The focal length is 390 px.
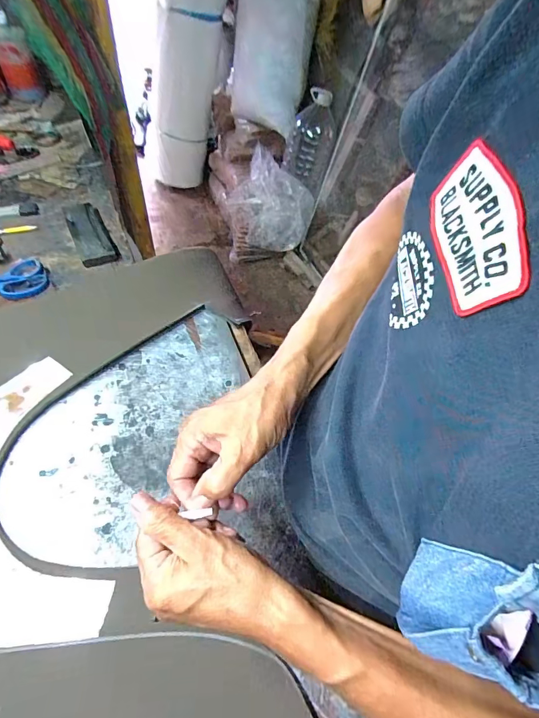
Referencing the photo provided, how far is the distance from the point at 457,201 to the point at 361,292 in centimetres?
15.3

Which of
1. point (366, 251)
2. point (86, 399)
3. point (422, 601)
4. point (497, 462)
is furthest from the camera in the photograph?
point (86, 399)

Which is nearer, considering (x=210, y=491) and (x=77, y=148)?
(x=210, y=491)

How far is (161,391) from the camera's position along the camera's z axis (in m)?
0.485

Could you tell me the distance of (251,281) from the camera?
182.2 cm

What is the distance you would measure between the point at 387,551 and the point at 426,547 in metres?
0.042

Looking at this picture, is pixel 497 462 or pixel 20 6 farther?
pixel 20 6

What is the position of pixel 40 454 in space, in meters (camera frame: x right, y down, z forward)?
(-0.255, 0.106, 0.436)

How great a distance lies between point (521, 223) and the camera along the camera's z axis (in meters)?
0.171

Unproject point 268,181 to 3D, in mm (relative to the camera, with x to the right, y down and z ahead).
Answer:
(-4, -764, 1712)

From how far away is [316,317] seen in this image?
34.2 cm

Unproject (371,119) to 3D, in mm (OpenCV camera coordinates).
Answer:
(405, -951, 1581)

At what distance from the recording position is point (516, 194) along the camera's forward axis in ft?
0.570

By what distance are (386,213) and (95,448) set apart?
1.297 ft

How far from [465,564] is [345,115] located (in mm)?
1730

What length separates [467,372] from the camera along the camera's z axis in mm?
199

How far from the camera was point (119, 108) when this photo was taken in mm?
1182

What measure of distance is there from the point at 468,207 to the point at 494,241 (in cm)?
2.5

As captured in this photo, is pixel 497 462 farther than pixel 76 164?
No

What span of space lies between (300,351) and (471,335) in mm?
149

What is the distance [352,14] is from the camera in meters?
1.570

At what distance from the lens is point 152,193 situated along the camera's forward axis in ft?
6.646

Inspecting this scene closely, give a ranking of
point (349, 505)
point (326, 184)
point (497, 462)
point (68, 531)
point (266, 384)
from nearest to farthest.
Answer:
point (497, 462), point (349, 505), point (266, 384), point (68, 531), point (326, 184)
